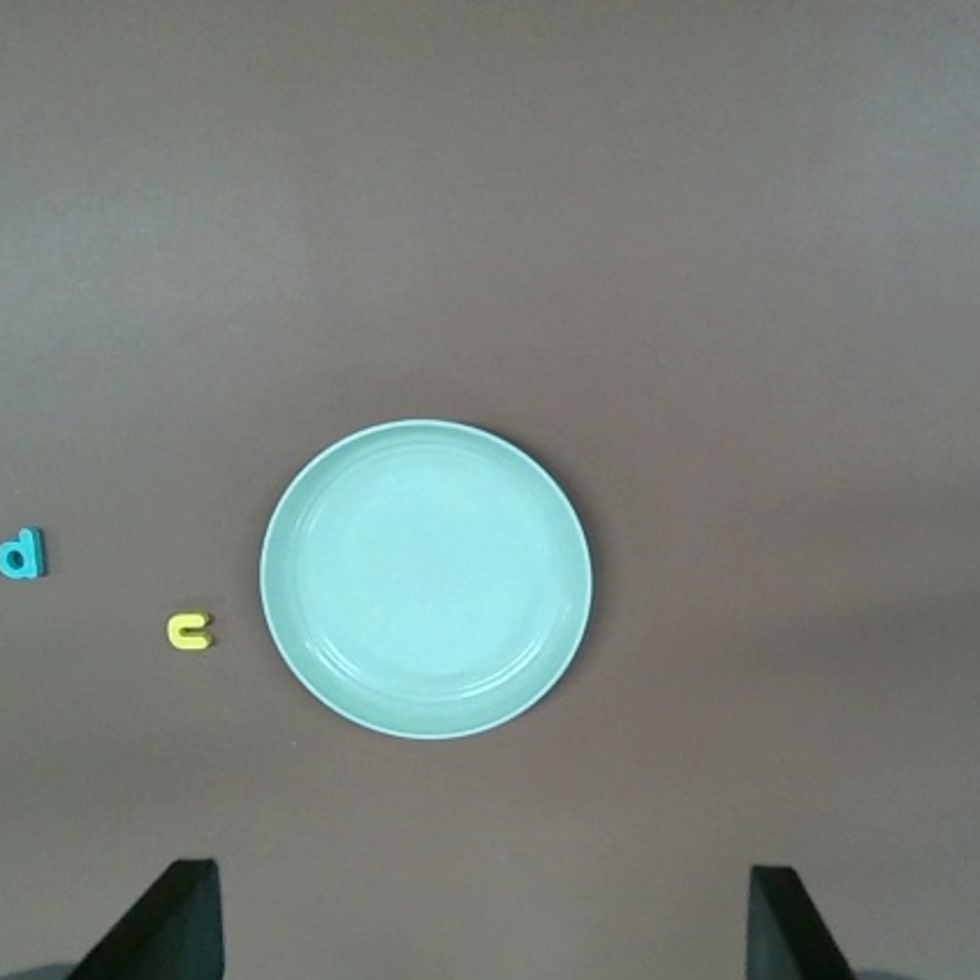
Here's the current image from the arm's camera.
[request] Tell me whether the green plate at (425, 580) is left or right of the end effector.
[reply] left
[request] From this vantage point, how far off is the green plate? A rough figure will do. Say it as you would aloud.
[reply] fifty-six centimetres
